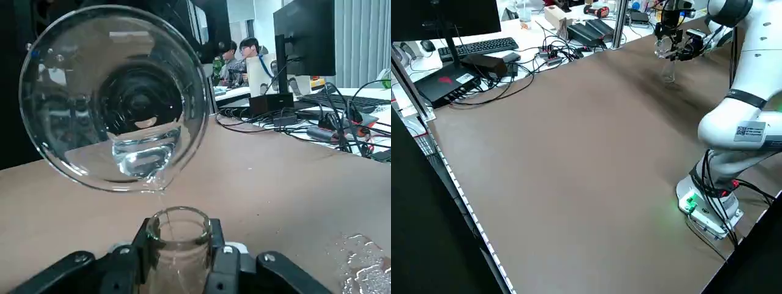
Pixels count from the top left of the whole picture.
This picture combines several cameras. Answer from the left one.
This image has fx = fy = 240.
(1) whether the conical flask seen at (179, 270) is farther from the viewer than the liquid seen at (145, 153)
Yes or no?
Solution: no
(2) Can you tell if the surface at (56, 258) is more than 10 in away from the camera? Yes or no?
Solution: yes
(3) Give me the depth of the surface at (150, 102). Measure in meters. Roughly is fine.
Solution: Depth: 0.21 m.
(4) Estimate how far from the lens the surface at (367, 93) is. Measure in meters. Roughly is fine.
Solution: Somewhere near 1.06 m.
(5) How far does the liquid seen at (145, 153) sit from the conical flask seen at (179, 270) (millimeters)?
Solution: Looks like 105 mm.
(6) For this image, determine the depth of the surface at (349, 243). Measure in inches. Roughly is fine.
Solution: Its depth is about 12 in.
